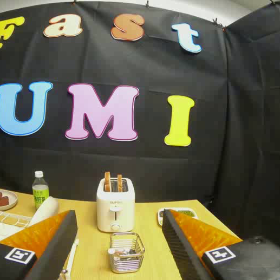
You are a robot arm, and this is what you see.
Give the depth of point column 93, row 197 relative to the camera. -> Around 82.2 cm.
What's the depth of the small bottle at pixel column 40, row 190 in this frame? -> Roughly 50.0 cm.
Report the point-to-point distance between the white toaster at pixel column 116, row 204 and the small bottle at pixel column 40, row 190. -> The distance is about 26.3 cm.
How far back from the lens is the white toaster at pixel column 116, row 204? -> Around 47.8 cm.
